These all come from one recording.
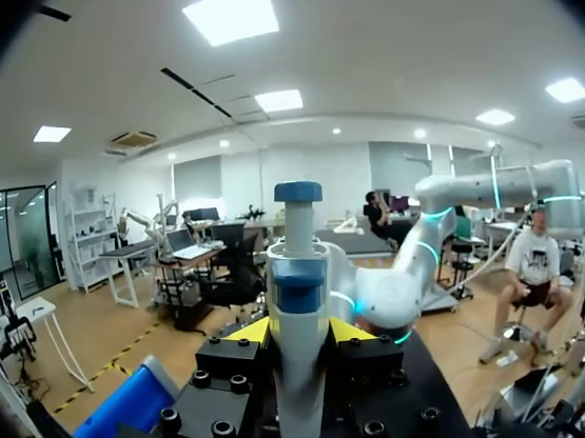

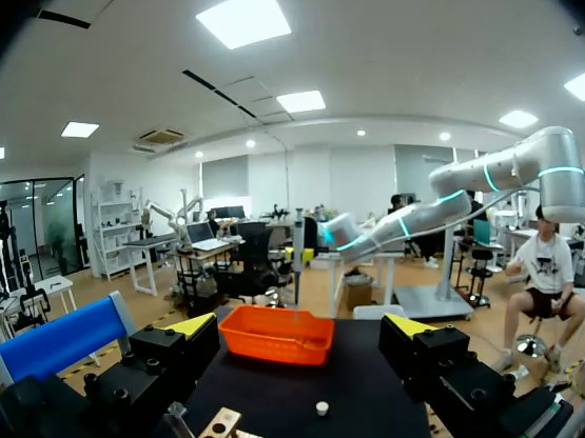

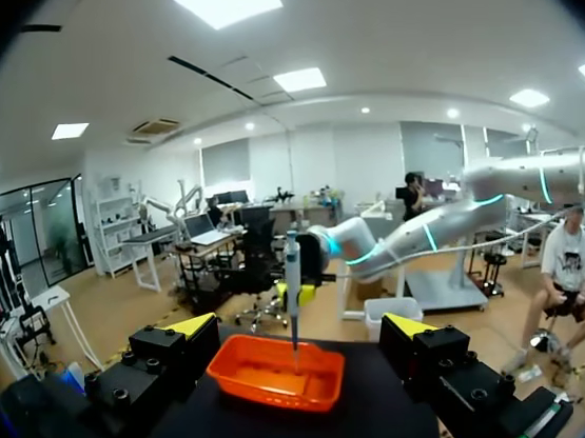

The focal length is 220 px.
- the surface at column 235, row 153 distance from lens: 5.7 m.
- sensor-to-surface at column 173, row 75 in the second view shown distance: 1.8 m.
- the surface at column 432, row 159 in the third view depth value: 4.4 m.
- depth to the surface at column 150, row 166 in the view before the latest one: 4.6 m.
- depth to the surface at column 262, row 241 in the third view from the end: 4.1 m.
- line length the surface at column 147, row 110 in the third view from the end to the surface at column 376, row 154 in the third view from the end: 4.9 m.
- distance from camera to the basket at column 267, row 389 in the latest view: 0.3 m.
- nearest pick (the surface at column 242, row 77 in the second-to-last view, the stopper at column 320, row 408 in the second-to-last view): The stopper at column 320, row 408 in the second-to-last view.
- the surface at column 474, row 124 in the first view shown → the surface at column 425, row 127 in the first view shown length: 1.1 m.
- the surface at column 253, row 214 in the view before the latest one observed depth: 5.8 m.
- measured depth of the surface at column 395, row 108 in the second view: 3.0 m.
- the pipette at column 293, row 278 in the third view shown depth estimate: 0.3 m.
